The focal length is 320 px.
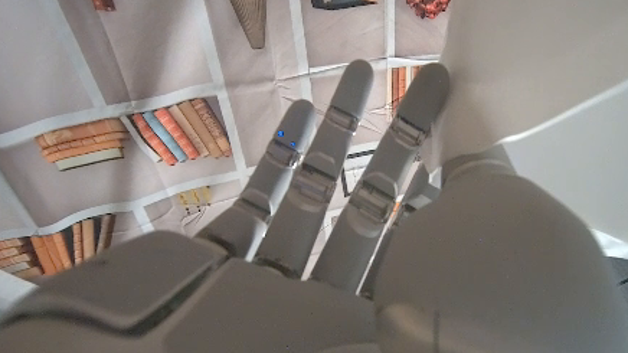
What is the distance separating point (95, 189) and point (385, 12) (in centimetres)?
59.9

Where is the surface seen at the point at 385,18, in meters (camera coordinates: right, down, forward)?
(0.137, -0.269, 0.607)

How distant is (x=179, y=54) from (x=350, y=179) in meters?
0.380

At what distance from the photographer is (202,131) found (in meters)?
0.639

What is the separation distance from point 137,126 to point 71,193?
0.164 meters

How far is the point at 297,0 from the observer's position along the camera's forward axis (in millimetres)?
577

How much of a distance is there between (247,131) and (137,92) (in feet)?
0.577

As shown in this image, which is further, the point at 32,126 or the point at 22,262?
the point at 22,262

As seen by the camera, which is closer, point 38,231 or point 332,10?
point 332,10

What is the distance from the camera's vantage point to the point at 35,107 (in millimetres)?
574

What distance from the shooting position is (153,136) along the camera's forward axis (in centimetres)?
62.2

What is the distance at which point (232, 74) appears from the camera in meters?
0.607

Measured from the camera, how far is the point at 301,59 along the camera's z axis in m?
0.615

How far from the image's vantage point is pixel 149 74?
0.586m

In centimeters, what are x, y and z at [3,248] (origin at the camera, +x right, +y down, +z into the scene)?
(-52.8, 12.1, 64.2)

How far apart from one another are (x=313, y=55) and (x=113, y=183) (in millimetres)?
419

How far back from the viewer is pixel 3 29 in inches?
20.91

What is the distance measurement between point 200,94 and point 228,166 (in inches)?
5.16

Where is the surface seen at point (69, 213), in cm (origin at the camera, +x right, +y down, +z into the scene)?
(-42.7, 6.7, 64.8)

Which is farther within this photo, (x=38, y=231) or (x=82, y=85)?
(x=38, y=231)

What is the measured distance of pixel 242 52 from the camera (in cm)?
59.7
